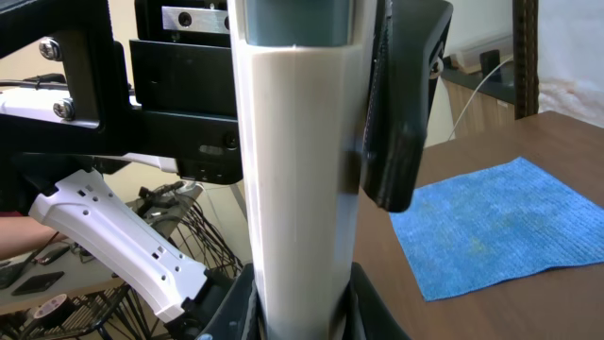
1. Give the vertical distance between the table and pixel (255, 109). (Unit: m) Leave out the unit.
0.388
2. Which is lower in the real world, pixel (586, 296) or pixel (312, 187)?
pixel (586, 296)
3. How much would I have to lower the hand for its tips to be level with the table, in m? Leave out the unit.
0.332
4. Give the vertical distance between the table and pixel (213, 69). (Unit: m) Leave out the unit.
0.396
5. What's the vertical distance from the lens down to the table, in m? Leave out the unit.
0.397
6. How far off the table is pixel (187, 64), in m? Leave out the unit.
0.401
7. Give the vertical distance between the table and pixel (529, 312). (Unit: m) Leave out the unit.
0.000
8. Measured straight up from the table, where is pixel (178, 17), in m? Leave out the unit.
0.419
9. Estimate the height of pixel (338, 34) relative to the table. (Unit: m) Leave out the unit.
0.395
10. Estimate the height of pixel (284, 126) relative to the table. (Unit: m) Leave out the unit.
0.383
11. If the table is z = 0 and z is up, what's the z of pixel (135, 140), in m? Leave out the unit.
0.381
